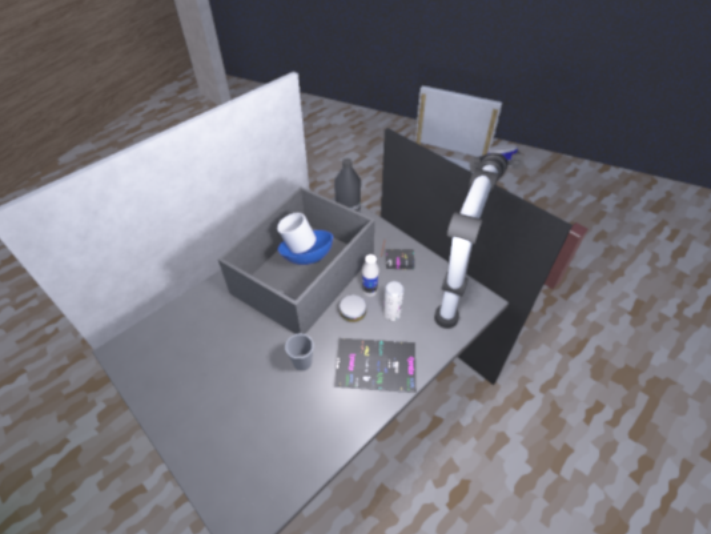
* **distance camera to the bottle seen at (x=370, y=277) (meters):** 1.40
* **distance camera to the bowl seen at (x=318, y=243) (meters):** 1.50
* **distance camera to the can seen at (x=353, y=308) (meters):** 1.39
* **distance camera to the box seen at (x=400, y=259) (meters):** 1.53
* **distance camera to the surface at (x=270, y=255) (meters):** 1.57
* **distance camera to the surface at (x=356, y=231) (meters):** 1.53
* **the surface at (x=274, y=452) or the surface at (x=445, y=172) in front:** surface at (x=274, y=452)
